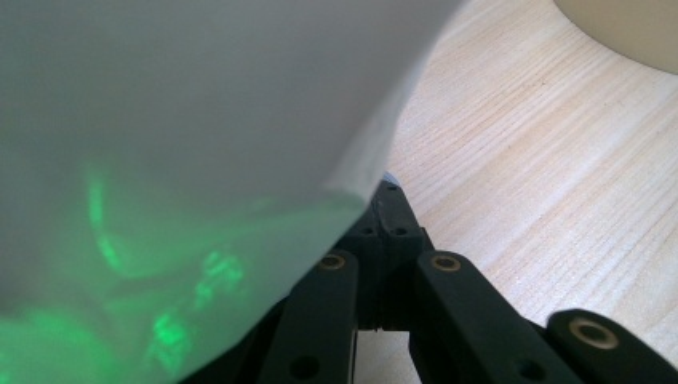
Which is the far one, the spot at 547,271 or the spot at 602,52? spot at 602,52
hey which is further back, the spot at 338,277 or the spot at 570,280 spot at 570,280
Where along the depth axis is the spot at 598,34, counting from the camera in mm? 179
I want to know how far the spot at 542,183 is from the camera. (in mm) 137
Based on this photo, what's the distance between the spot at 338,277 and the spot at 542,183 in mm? 109
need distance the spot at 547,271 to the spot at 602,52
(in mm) 128
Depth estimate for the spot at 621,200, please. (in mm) 134
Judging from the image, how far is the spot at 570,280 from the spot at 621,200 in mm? 43
